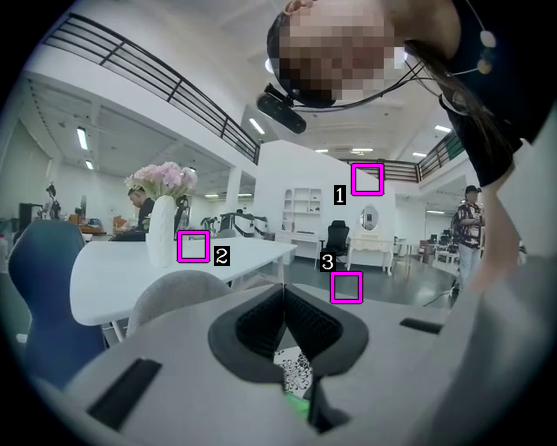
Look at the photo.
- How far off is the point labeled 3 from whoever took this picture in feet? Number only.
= 6.0
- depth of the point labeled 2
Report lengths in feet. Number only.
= 1.9
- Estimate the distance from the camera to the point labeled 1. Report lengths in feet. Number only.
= 9.2
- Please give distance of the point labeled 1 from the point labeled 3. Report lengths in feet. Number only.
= 8.3
